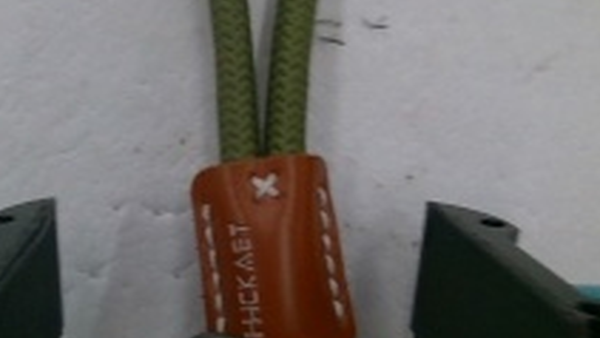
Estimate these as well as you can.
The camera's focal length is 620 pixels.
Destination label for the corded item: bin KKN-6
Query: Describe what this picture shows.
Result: A green braided cord with a stitched brown leather end piece lies on a whitish surface between two dark gripper fingers.
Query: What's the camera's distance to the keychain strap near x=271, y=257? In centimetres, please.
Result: 9.6 centimetres
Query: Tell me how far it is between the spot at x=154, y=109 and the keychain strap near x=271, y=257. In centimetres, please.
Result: 3.5 centimetres
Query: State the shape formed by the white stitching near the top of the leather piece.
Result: A small X
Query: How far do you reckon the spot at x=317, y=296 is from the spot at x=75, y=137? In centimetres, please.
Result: 5.1 centimetres
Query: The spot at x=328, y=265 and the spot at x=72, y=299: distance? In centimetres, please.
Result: 4.6 centimetres
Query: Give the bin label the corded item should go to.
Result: The corded item should go to bin KKN-6.
